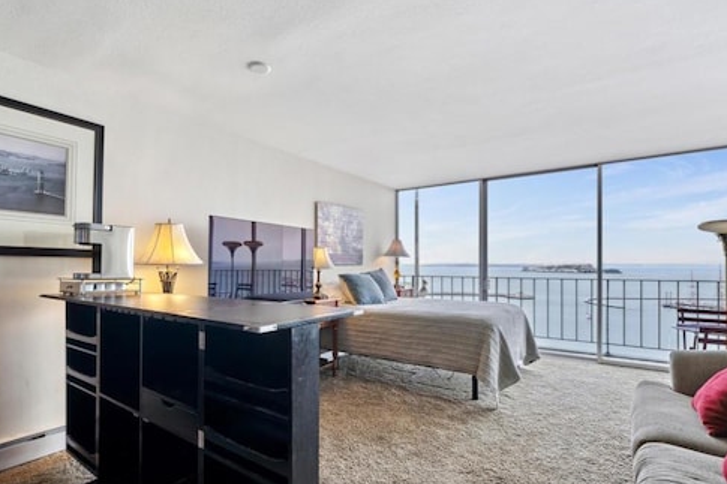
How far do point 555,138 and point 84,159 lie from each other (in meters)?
3.83

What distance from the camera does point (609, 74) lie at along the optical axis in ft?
8.48

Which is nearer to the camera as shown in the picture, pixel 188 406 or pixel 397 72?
pixel 188 406

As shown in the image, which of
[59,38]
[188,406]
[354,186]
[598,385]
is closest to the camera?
[188,406]

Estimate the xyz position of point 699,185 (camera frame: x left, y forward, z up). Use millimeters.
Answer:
(-3688, 4579, 606)

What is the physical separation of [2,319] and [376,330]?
263 cm

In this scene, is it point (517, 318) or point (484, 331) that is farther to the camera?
point (517, 318)

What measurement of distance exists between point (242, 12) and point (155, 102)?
1350mm

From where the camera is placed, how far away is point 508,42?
221 cm

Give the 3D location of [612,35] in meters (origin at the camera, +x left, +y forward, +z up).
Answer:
(-1.27, 2.15, 1.05)

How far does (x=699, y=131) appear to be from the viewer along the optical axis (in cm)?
365

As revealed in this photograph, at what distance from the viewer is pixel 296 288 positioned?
13.4ft

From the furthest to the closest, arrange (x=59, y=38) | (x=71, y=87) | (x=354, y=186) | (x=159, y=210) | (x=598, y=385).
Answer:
(x=354, y=186)
(x=598, y=385)
(x=159, y=210)
(x=71, y=87)
(x=59, y=38)

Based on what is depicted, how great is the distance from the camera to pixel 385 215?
5.96 metres

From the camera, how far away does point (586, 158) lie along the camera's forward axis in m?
4.47

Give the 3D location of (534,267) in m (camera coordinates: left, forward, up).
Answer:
(-2.60, 6.15, -0.41)

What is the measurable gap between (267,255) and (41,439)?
213 cm

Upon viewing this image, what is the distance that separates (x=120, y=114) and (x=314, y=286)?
243 centimetres

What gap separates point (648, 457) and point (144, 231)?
10.0ft

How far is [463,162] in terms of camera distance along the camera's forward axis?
4681mm

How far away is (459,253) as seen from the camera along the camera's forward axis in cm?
579

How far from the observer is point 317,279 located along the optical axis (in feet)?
14.4

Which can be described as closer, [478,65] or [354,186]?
[478,65]
